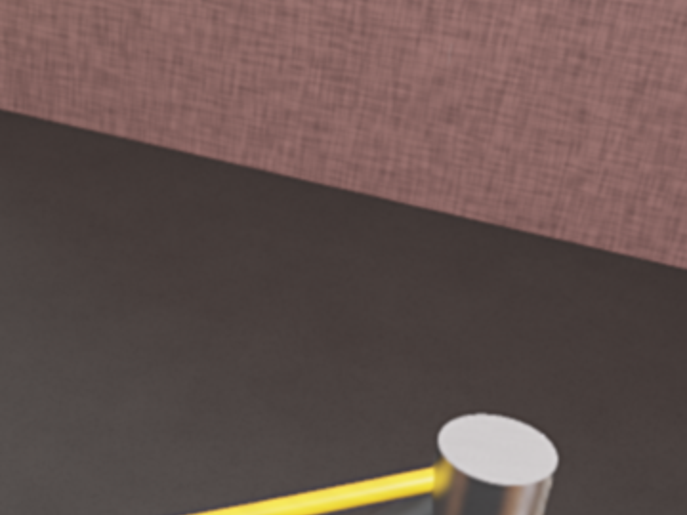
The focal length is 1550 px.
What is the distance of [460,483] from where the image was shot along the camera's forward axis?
328 millimetres

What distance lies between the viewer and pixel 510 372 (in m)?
0.976

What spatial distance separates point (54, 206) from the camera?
1091mm

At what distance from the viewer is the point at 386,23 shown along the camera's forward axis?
3.670 feet
